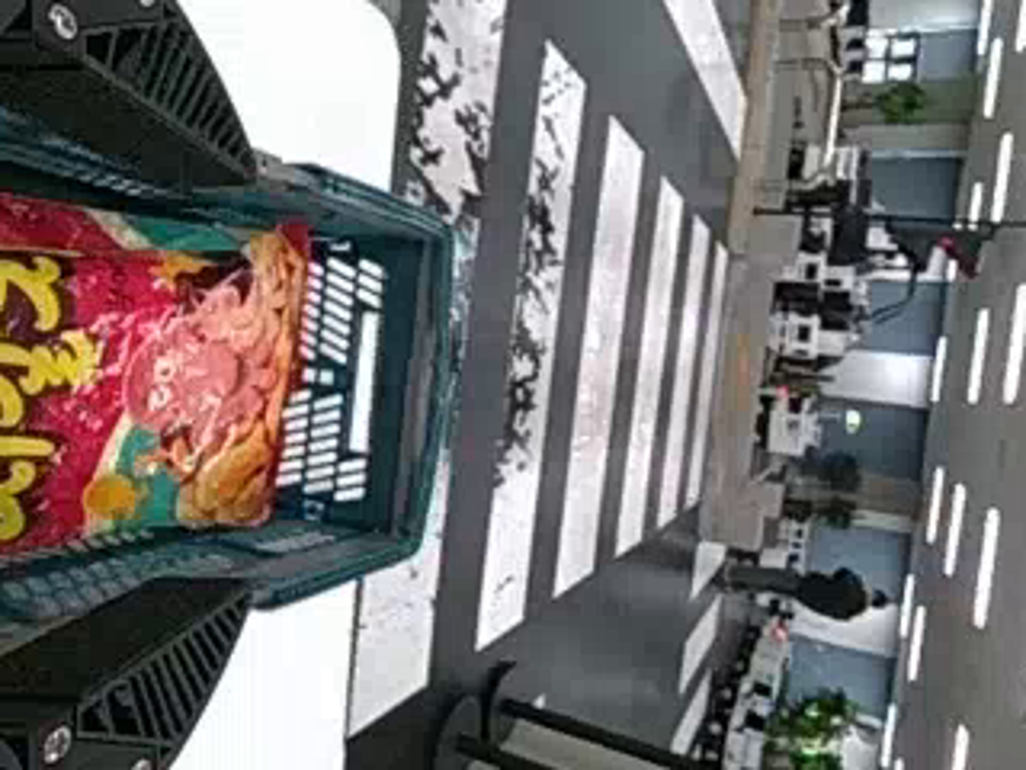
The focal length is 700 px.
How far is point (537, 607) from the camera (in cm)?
307.5
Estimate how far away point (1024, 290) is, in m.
7.316
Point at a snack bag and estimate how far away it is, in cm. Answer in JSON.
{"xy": [120, 367], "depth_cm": 29.2}
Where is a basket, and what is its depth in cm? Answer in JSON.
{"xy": [395, 251], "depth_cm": 42.7}
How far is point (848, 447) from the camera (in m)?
13.961
